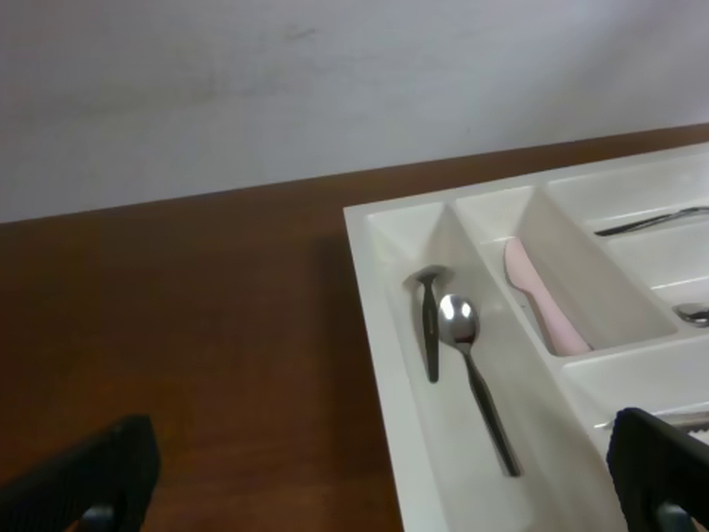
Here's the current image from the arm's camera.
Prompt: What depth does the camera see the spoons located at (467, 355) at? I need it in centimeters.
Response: About 32.3 cm from the camera.

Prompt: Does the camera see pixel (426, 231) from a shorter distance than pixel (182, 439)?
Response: No

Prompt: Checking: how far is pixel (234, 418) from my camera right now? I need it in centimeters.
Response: Roughly 31.9 cm from the viewpoint.

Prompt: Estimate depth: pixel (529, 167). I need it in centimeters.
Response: That's 55.8 cm.

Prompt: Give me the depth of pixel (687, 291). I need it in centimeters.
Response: I'd say 34.1 cm.

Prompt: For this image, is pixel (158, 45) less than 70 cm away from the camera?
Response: Yes

